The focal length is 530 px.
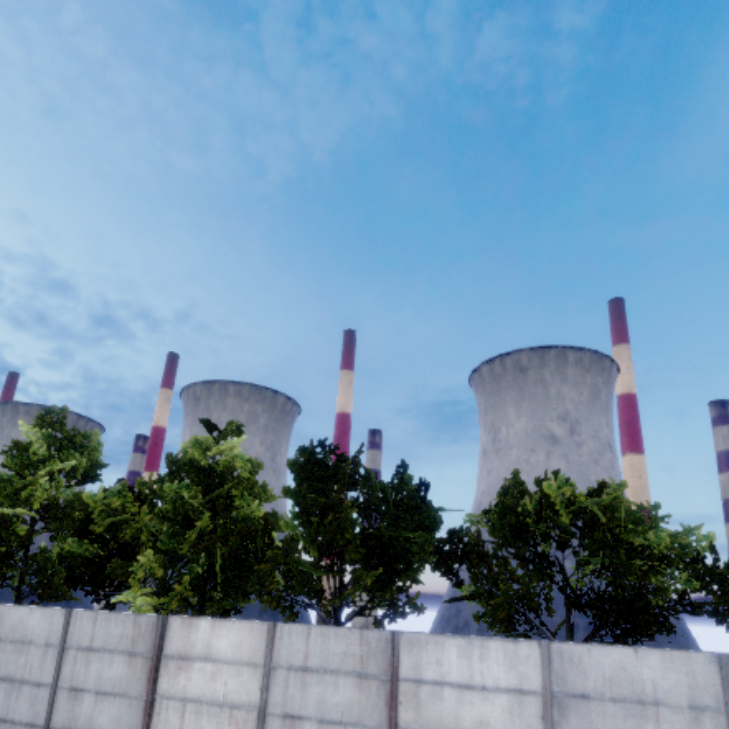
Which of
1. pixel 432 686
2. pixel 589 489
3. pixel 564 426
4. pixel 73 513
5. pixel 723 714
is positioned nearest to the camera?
pixel 723 714

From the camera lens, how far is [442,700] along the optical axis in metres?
9.76

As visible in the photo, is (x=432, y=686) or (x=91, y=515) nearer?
(x=432, y=686)

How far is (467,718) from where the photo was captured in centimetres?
948

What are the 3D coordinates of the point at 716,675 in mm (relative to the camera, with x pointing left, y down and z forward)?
(-6214, 5538, 8543)

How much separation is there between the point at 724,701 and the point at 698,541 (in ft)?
25.9

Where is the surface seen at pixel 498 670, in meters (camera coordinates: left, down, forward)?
(-2.65, 6.11, 9.67)

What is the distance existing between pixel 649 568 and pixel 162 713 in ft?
42.5

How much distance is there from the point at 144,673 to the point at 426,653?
7.07 m

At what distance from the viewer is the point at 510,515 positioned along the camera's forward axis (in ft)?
49.3

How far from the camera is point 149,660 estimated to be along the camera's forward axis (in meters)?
12.2

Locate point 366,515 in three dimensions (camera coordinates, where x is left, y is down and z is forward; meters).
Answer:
(-0.08, 5.15, 16.98)

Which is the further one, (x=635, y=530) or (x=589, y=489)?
(x=589, y=489)

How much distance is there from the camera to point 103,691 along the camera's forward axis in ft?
40.3

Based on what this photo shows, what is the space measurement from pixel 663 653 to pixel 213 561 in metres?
12.8

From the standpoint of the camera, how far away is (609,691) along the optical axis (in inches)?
352

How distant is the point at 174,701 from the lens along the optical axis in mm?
11633

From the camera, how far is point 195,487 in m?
17.7

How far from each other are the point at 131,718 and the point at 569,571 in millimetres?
64233

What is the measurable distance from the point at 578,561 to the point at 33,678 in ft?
49.2

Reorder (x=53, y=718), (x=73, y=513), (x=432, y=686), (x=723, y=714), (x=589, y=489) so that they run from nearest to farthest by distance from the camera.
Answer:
(x=723, y=714) < (x=432, y=686) < (x=53, y=718) < (x=589, y=489) < (x=73, y=513)

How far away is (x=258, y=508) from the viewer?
18.0 meters

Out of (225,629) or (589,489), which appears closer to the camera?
(225,629)
